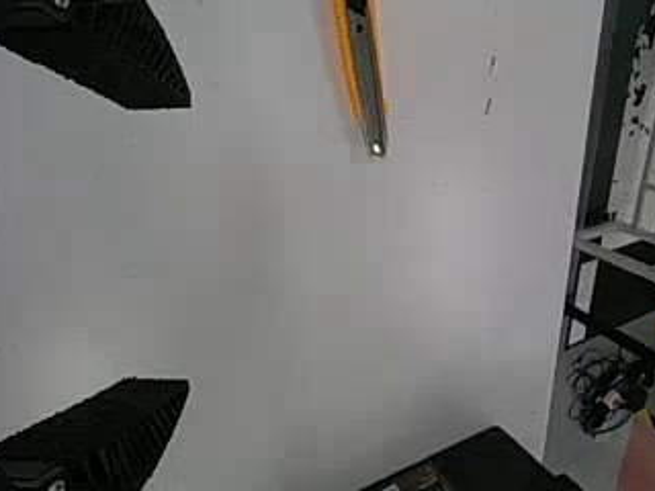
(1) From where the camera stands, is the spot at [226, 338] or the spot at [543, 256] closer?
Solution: the spot at [226, 338]
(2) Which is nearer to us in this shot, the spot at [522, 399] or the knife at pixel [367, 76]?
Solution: the knife at pixel [367, 76]
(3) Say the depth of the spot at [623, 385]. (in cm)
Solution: 213.2 cm
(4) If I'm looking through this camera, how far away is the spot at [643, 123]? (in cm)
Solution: 157.9 cm
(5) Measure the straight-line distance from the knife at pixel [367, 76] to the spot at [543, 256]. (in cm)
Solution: 31.6 cm
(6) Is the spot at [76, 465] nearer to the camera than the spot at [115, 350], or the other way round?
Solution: the spot at [76, 465]
